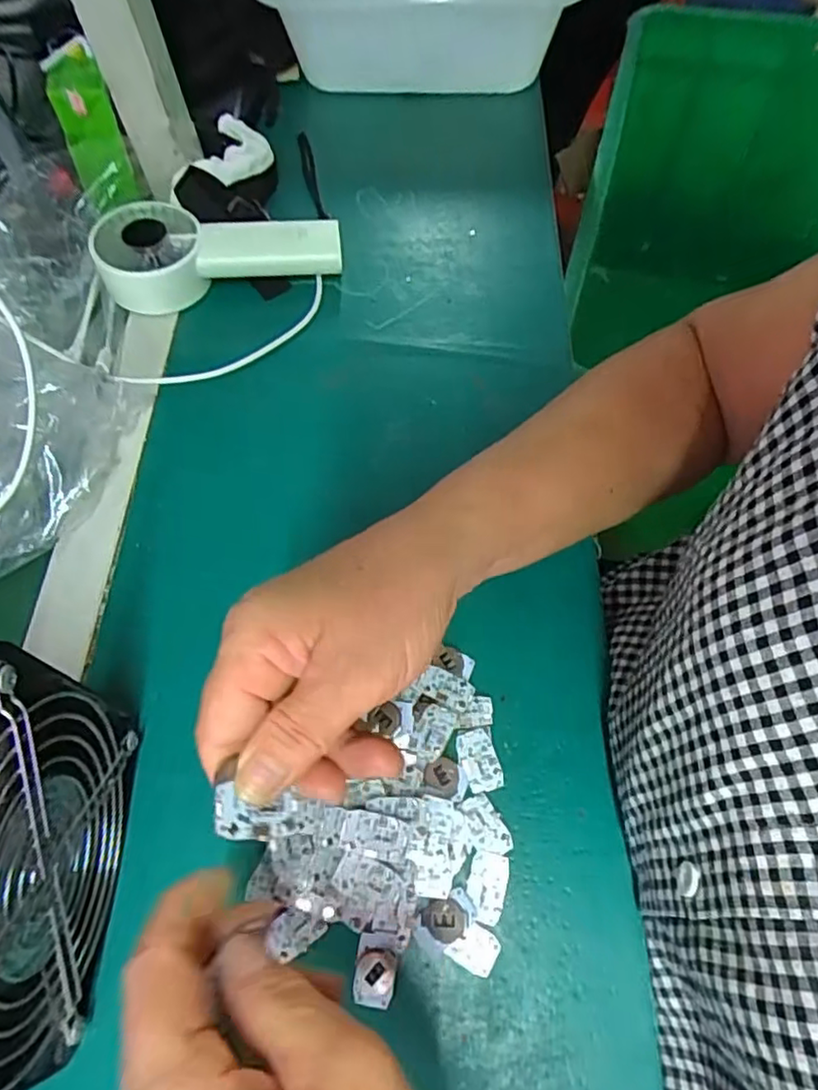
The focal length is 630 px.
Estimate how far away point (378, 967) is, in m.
0.288
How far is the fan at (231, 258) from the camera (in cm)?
47.9
